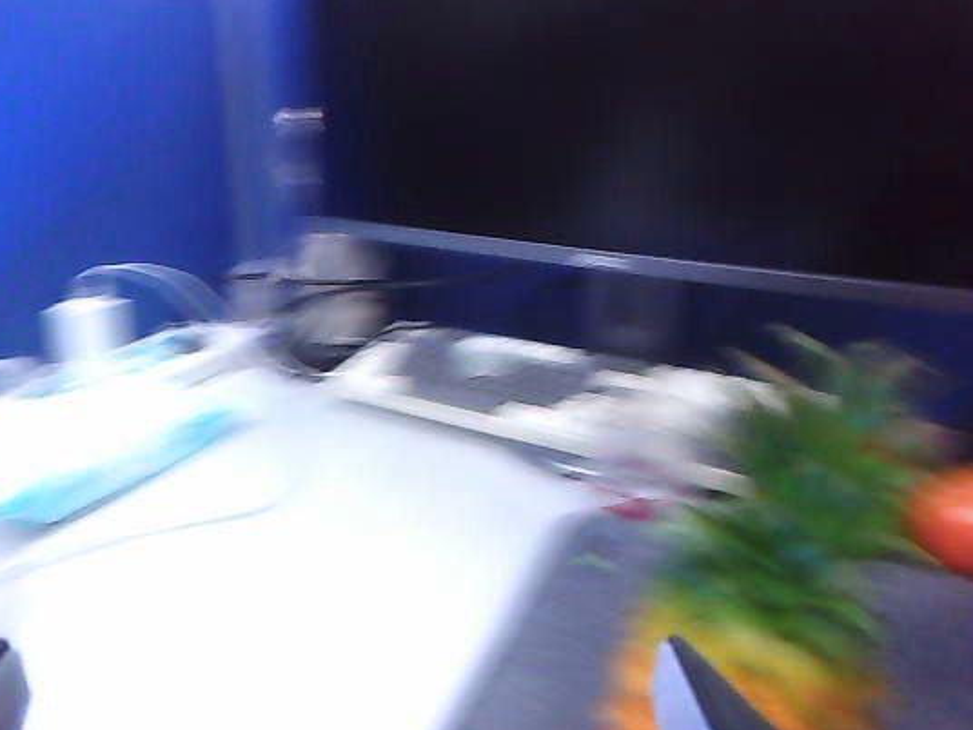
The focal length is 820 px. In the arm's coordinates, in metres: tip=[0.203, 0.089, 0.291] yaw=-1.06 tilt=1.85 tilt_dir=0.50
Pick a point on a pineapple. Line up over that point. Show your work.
Pineapple: pixel (759, 582)
Spot straight below the gripper: below the picture
Error right in the picture ≈ 0.135 m
Error up in the picture ≈ 0.202 m
Picture right, in the arm's axes = (cos(yaw), sin(yaw)) = (cos(-1.06), sin(-1.06)) = (0.489, -0.872)
Picture up, in the arm's axes = (-sin(yaw), cos(yaw)) = (0.872, 0.489)
Move = error right * picture right + error up * picture up = 0.135 * (0.489, -0.872) + 0.202 * (0.872, 0.489) = (0.242, -0.019) m
New position = tip + move = (0.203, 0.089) + (0.242, -0.019) = (0.445, 0.070) m
Length of the move = sqrt(0.242^2 + (-0.019)^2) = 0.243 m
Lined up before moving (within 0.02 m)? 0.243 >= 0.02, so no
